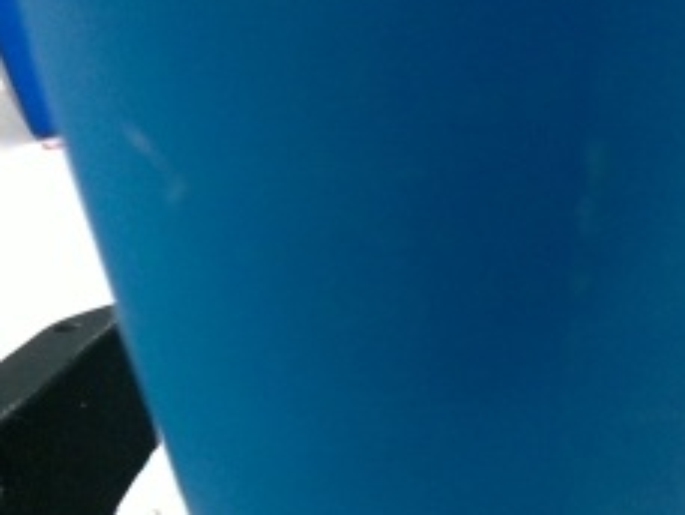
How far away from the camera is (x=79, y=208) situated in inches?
10.99

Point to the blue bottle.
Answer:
(507, 276)

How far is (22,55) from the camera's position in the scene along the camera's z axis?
1.052 feet

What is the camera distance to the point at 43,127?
0.340m

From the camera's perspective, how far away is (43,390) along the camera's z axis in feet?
0.239
